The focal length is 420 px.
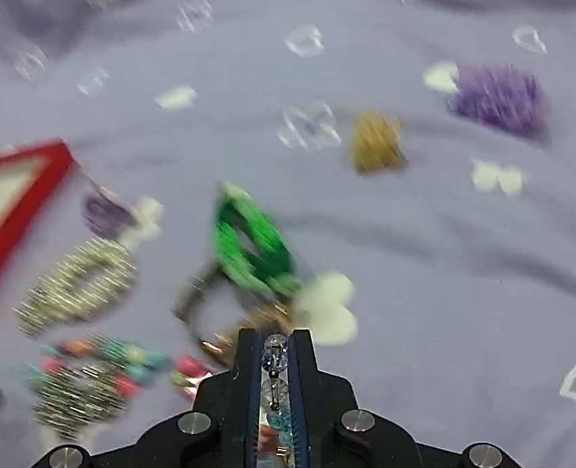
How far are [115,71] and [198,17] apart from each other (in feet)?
0.384

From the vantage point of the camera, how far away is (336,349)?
18.9 cm

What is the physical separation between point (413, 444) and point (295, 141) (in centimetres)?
25.7

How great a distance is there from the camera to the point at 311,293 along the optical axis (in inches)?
8.38

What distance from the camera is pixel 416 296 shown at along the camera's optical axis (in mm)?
198

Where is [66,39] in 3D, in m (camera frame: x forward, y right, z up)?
(0.460, -0.295, 0.262)

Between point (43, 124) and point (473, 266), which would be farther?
point (43, 124)

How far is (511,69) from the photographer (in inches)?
10.86

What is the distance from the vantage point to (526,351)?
0.164m

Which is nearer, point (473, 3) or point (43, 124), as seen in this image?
point (473, 3)

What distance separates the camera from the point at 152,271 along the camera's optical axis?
24.2cm

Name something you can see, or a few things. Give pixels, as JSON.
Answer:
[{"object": "beaded bracelet", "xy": [276, 379]}]

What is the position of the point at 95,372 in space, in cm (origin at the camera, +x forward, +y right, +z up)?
(19.5, -10.1, -7.3)

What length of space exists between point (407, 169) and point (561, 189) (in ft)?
0.333

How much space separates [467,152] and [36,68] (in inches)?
21.02

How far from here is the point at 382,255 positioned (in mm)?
219

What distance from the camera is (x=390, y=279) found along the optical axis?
0.681 feet

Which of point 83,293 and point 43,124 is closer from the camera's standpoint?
point 83,293
